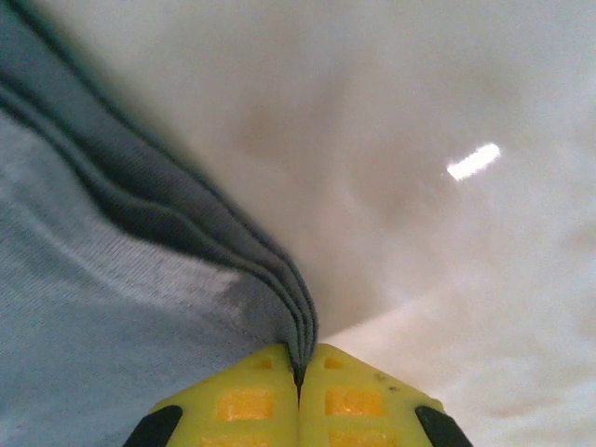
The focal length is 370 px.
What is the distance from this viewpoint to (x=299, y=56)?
6.5 centimetres

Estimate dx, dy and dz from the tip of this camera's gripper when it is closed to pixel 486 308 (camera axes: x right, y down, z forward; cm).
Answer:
(4.8, -1.4, 0.1)

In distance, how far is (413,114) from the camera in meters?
0.070

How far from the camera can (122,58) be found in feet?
0.213

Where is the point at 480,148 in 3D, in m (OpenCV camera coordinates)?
(0.037, -0.016, 0.074)

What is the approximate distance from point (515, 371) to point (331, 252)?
69 mm

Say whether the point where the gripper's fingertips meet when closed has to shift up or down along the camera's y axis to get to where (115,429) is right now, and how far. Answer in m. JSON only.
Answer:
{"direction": "down", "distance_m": 0.028}

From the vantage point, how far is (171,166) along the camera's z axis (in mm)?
73

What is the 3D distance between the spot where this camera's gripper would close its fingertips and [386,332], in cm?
2.5

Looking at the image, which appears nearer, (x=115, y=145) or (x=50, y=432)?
(x=115, y=145)

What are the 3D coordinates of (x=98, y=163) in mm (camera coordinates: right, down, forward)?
(-39, -13, 72)

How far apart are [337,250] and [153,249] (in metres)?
0.041

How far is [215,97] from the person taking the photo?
0.068m

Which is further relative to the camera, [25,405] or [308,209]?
[25,405]

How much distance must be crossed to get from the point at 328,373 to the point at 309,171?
0.138ft

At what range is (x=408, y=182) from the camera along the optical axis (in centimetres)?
7.8

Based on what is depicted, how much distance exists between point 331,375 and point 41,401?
0.086m

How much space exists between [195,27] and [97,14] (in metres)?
0.017

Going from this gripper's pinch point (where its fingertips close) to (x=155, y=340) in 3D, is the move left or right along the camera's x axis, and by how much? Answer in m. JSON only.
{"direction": "left", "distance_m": 0.036}

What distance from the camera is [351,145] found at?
7.3 centimetres

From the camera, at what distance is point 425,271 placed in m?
0.089

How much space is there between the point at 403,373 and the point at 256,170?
0.075 metres

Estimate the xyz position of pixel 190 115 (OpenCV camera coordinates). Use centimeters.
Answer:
(-2.1, -2.2, 7.0)

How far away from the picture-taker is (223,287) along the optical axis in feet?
0.271

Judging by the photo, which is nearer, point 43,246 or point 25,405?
point 43,246
